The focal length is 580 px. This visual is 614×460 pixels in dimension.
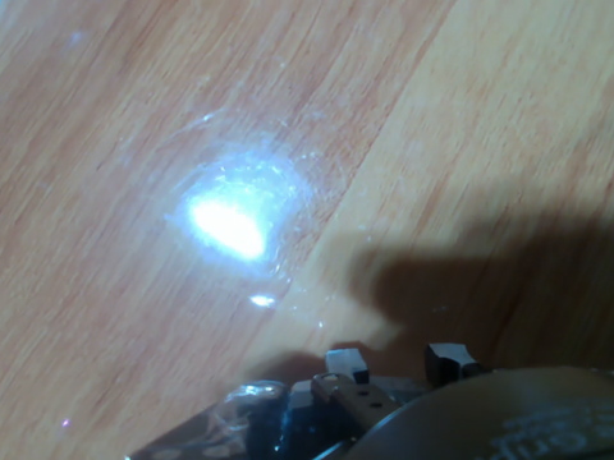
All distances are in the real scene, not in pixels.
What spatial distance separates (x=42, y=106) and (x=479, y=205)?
185 mm

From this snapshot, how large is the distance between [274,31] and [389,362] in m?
0.145

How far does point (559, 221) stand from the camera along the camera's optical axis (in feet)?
0.788

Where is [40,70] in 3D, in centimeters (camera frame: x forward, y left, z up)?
(24.0, 11.1, 6.6)

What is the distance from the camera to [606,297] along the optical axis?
24.0 centimetres

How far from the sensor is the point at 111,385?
0.239 meters

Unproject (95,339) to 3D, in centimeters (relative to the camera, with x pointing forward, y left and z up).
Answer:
(23.9, 8.8, -4.5)

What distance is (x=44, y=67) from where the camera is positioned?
0.240 m

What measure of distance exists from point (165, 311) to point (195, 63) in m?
0.104

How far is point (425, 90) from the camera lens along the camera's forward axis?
0.790 feet

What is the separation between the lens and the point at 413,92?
9.47 inches

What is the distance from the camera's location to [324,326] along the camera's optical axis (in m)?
0.240

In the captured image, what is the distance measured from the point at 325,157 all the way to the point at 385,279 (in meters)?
0.056

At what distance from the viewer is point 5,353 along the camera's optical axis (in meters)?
0.239

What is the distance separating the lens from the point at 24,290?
0.239 metres

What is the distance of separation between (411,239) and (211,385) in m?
0.102

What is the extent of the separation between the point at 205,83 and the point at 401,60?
0.082 m

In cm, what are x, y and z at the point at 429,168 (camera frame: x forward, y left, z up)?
(24.0, -5.0, 2.6)
